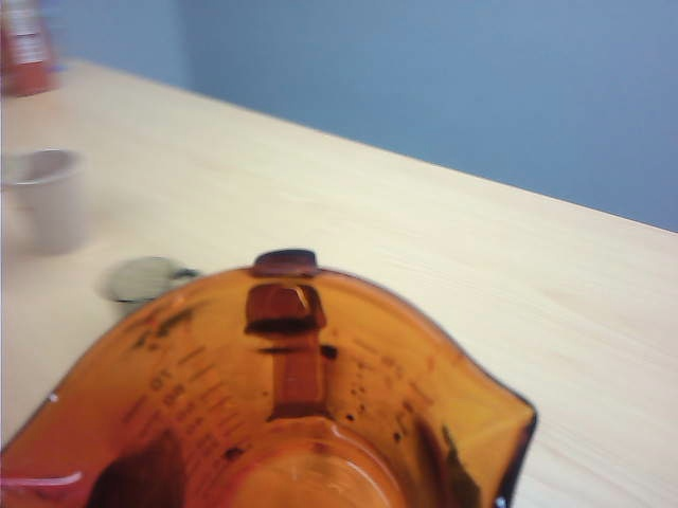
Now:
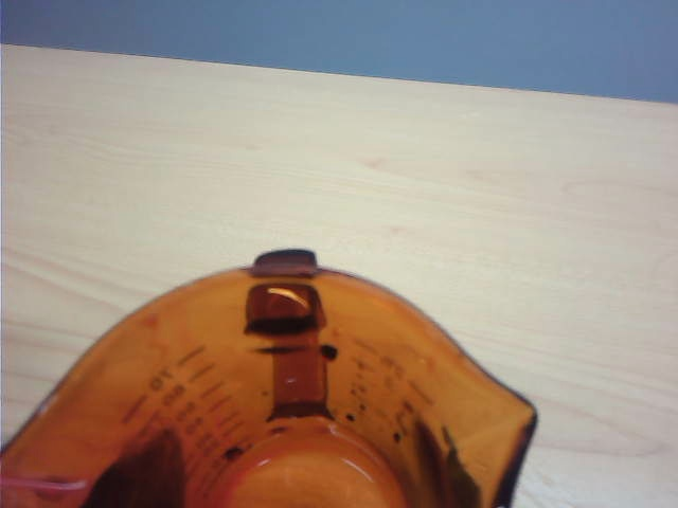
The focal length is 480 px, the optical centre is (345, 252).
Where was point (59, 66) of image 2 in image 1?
[336, 155]
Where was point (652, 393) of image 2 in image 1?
out of view
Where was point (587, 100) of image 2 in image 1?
out of view
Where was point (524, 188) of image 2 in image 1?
out of view
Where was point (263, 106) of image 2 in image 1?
[483, 223]
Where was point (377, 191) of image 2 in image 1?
[568, 326]
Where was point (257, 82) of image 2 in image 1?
[478, 195]
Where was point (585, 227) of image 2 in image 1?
out of view
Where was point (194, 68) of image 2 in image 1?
[430, 172]
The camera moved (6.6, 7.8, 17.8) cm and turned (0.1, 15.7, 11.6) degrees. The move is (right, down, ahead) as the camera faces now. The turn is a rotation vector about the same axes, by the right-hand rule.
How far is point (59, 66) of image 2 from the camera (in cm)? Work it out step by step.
Same point in image 1: (336, 155)
Lens distortion: small
Corrected for the turn = (336, 155) rotated by (-0.1, -15.7, -11.6) degrees = (181, 169)
Disparity in x = 181 − 59 = 122 px
Pixels from centre = 181 − 345 = -164 px
Depth = (focal length × move right − pixels from centre × move ahead) / disparity = (480 × 6.6 − (-164) × 17.8) / 122 = (3168 − (-2919.2)) / 122 = 6087.2 / 122 = 49.9 cm
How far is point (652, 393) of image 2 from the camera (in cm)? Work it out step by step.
Same point in image 1: out of view, so can't triangulate
Estimated depth ≈ 18.1 cm
